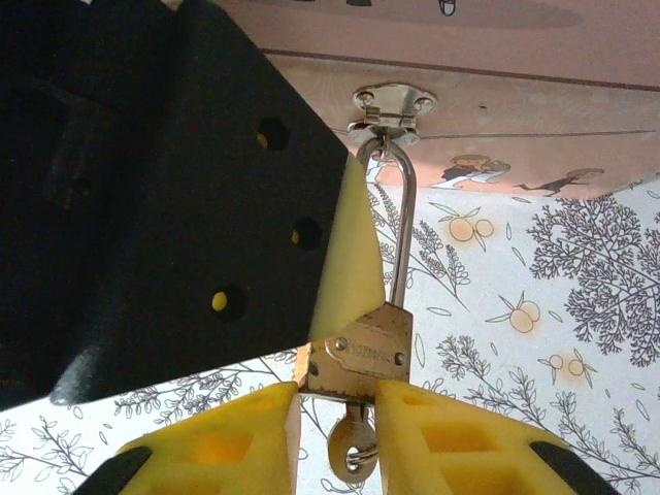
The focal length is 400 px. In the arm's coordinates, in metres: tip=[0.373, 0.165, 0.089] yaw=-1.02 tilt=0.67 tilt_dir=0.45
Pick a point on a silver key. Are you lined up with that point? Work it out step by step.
Silver key: at (354, 452)
Where the gripper would land, going straight down: (338, 400)
Error right in the image ≈ 0.004 m
Error up in the image ≈ -0.012 m
Image right, in the arm's axes = (cos(yaw), sin(yaw)) = (cos(-1.02), sin(-1.02)) = (0.523, -0.852)
Image up, in the arm's axes = (-sin(yaw), cos(yaw)) = (0.852, 0.523)
Move = error right × image right + error up × image up = 0.004 × (0.523, -0.852) + (-0.012) × (0.852, 0.523) = (-0.008, -0.010) m
Goal = tip + move = (0.373, 0.165) + (-0.008, -0.010) = (0.365, 0.155) m
Length of the move = √((-0.008)² + (-0.010)²) = 0.013 m
Lined up (within 0.02 m)? 0.013 < 0.02, so yes
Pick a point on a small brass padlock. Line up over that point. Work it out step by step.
Small brass padlock: at (362, 352)
Where the gripper would land, going straight down: (338, 400)
Error right in the image ≈ 0.007 m
Error up in the image ≈ 0.011 m
Image right, in the arm's axes = (cos(yaw), sin(yaw)) = (cos(-1.02), sin(-1.02)) = (0.523, -0.852)
Image up, in the arm's axes = (-sin(yaw), cos(yaw)) = (0.852, 0.523)
Move = error right × image right + error up × image up = 0.007 × (0.523, -0.852) + 0.011 × (0.852, 0.523) = (0.013, 0.000) m
Goal = tip + move = (0.373, 0.165) + (0.013, 0.000) = (0.386, 0.165) m
Length of the move = √(0.013² + 0.000²) = 0.013 m
Lined up already (within 0.02 m)? 0.013 < 0.02, so yes
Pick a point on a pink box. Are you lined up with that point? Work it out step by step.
Pink box: at (464, 103)
Where the gripper would land, going straight down: (338, 400)
Error right in the image ≈ 0.041 m
Error up in the image ≈ 0.083 m
Image right, in the arm's axes = (cos(yaw), sin(yaw)) = (cos(-1.02), sin(-1.02)) = (0.523, -0.852)
Image up, in the arm's axes = (-sin(yaw), cos(yaw)) = (0.852, 0.523)
Move = error right × image right + error up × image up = 0.041 × (0.523, -0.852) + 0.083 × (0.852, 0.523) = (0.092, 0.008) m
Goal = tip + move = (0.373, 0.165) + (0.092, 0.008) = (0.465, 0.173) m
Length of the move = √(0.092² + 0.008²) = 0.092 m
Lined up (within 0.02 m)? 0.092 ≥ 0.02, so no
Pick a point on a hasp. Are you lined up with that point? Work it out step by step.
Hasp: at (392, 106)
Where the gripper would land, going straight down: (338, 400)
Error right in the image ≈ 0.020 m
Error up in the image ≈ 0.085 m
Image right, in the arm's axes = (cos(yaw), sin(yaw)) = (cos(-1.02), sin(-1.02)) = (0.523, -0.852)
Image up, in the arm's axes = (-sin(yaw), cos(yaw)) = (0.852, 0.523)
Move = error right × image right + error up × image up = 0.020 × (0.523, -0.852) + 0.085 × (0.852, 0.523) = (0.083, 0.027) m
Goal = tip + move = (0.373, 0.165) + (0.083, 0.027) = (0.456, 0.192) m
Length of the move = √(0.083² + 0.027²) = 0.087 m
Lined up (within 0.02 m)? 0.087 ≥ 0.02, so no
